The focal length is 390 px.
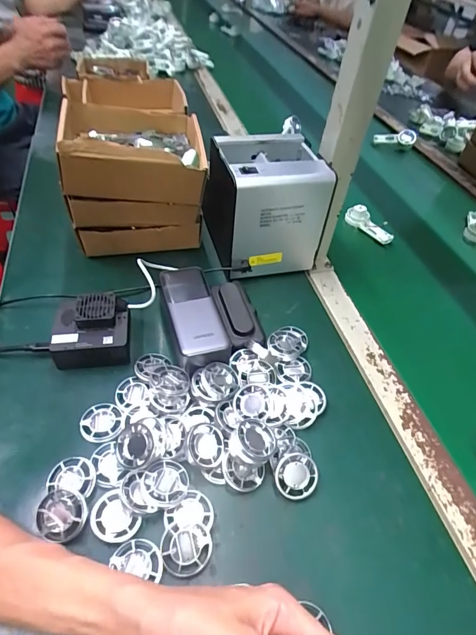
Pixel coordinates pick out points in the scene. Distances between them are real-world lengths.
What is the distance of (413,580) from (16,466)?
13.64 inches

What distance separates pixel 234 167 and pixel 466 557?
43.6 cm

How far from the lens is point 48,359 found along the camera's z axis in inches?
16.57

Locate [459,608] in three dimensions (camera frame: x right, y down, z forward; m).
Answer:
(0.171, 0.224, 0.301)

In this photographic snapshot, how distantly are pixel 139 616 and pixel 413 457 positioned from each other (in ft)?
0.933

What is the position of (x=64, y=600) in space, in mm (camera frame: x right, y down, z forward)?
(-105, 171, 237)

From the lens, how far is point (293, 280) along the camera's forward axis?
54.3 cm

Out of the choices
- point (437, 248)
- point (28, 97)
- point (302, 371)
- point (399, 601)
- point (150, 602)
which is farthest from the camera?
point (28, 97)

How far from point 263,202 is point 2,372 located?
1.102 feet

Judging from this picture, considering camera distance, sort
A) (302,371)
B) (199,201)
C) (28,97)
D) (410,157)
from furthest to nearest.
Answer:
(28,97) > (410,157) > (199,201) > (302,371)

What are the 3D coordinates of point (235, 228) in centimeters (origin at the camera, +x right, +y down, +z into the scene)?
(-0.3, -10.7, 47.0)

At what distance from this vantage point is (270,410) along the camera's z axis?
37.7cm

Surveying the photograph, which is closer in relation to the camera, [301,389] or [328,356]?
[301,389]

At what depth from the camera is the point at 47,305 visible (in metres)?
0.465

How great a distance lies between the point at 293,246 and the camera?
0.517 m

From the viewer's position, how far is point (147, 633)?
0.723 ft

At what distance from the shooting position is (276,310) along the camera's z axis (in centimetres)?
50.1

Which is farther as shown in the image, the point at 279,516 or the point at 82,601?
the point at 279,516

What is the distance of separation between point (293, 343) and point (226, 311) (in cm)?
8.6

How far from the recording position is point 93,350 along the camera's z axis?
15.94 inches

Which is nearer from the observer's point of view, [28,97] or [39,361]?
[39,361]

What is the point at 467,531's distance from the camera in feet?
1.125

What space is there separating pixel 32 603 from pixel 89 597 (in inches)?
1.51
